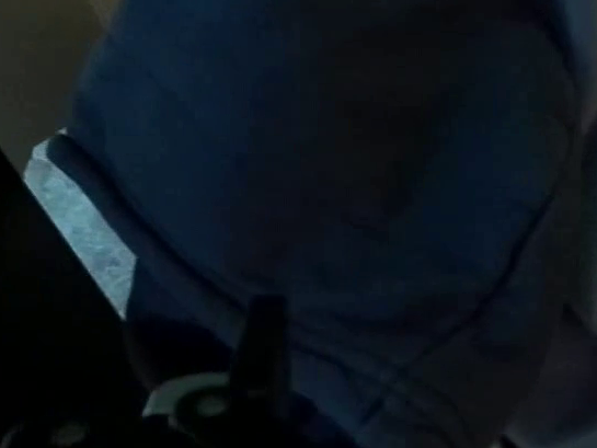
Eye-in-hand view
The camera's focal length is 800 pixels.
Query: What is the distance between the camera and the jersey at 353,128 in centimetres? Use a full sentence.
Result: The distance from the camera to the jersey at 353,128 is 26.8 centimeters.
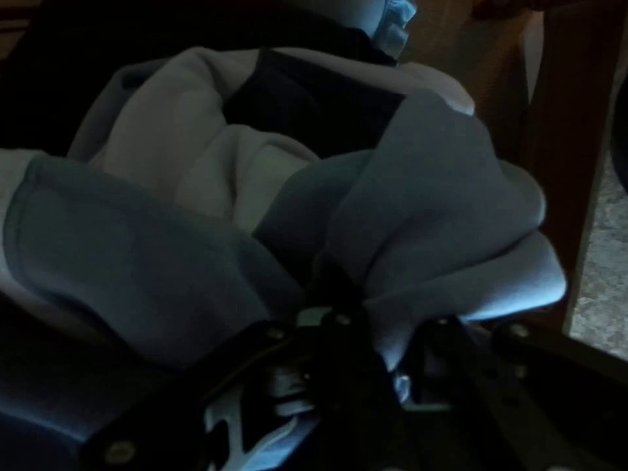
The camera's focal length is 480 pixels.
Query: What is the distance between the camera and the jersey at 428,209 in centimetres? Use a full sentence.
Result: The distance from the camera to the jersey at 428,209 is 14.5 centimeters.
